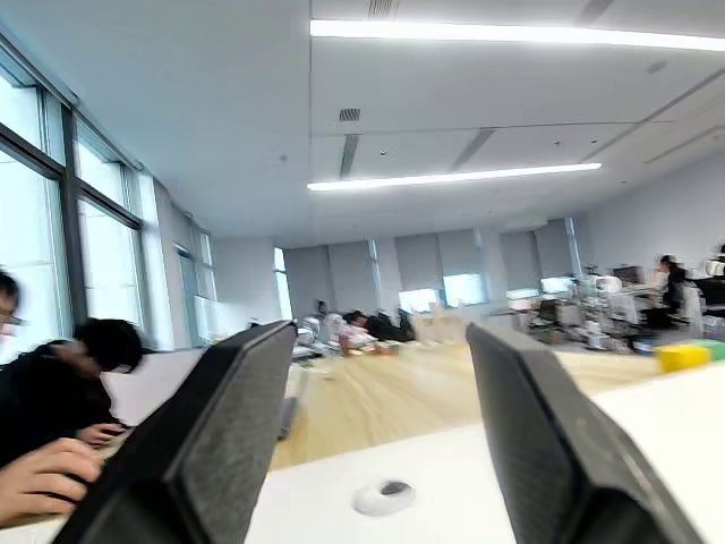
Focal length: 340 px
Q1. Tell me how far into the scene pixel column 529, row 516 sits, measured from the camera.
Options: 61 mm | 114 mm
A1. 61 mm

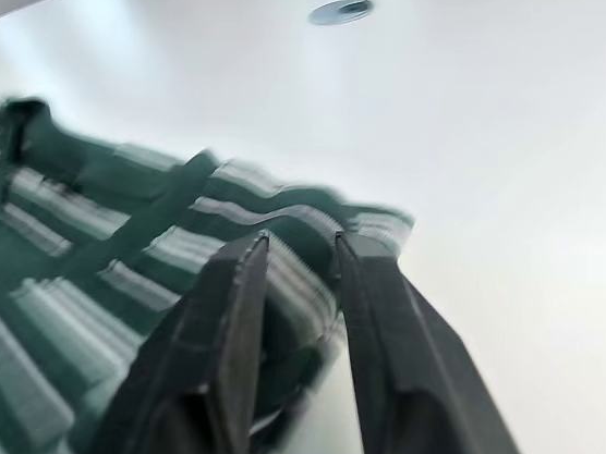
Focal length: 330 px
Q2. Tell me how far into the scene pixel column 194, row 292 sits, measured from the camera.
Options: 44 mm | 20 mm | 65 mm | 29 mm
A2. 65 mm

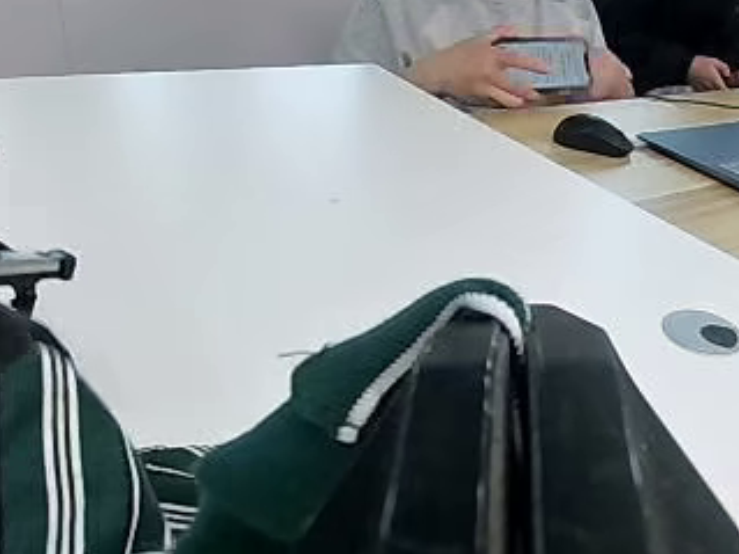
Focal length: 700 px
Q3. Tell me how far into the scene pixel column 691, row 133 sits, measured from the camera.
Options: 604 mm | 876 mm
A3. 876 mm

